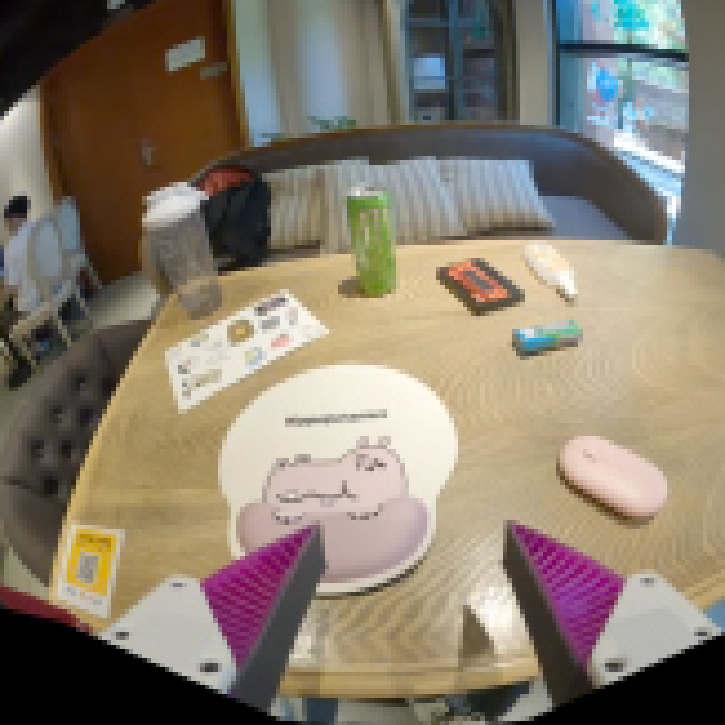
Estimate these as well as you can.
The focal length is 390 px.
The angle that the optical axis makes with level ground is 40°.
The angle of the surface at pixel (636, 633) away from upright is 47°.
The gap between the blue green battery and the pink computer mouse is 131 mm.
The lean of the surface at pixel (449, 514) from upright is 90°.
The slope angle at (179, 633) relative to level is 41°.
